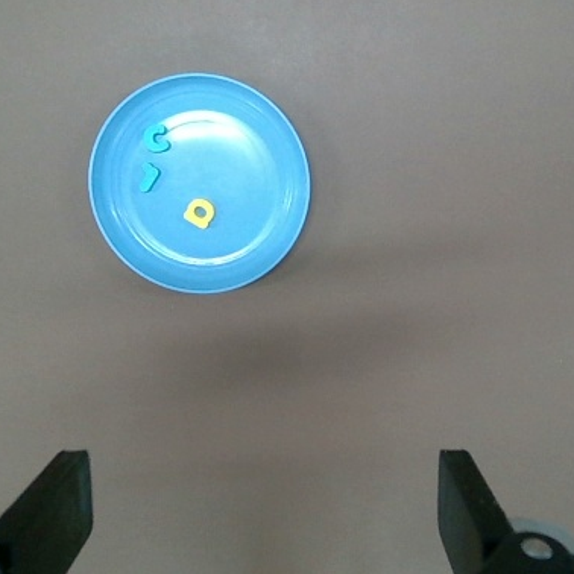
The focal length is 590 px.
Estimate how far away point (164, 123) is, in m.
0.54
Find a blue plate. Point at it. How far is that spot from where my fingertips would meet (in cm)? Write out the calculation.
Where the fingertips would meet: pixel (266, 463), depth ≈ 16.4 cm
Blue plate: pixel (199, 169), depth ≈ 54.5 cm
Forward = object depth − fingertip depth = 54.5 − 16.4 = 38.1 cm
Right of the fingertips ≈ -8.6 cm
Down from the fingertips ≈ -12.8 cm
Distance = √(forward² + right² + down²) = √(38.1² + (-8.6)² + (-12.8)²) = 41.1 cm
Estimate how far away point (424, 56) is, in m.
0.54
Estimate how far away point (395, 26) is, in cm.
53.2
